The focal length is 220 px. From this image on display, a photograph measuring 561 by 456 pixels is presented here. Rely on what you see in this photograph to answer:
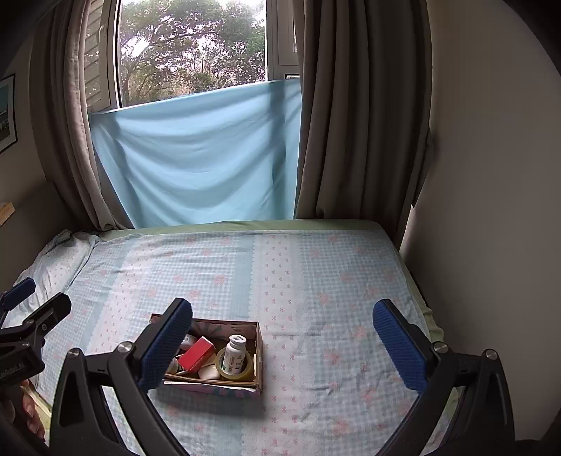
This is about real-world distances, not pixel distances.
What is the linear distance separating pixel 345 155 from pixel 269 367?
30.90 inches

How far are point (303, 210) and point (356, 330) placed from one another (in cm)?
60.2

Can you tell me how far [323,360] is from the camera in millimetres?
476

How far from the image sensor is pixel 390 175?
80.5 centimetres

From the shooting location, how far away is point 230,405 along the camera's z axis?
15.46 inches

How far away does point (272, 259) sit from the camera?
77.1 cm

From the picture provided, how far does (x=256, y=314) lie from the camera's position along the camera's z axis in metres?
0.605

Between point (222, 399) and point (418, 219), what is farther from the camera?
point (418, 219)

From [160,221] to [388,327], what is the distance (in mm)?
1346

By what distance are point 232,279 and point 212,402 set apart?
0.410 meters

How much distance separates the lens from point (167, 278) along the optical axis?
711mm

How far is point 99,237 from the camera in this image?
35.91 inches

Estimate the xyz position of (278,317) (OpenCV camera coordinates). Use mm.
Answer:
(0, 231, 593)

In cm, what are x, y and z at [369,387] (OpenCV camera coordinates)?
(22.3, 36.5, 39.7)

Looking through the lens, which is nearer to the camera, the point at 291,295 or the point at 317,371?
the point at 317,371

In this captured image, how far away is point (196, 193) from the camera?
1.104m

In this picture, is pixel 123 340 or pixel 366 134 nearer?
pixel 123 340
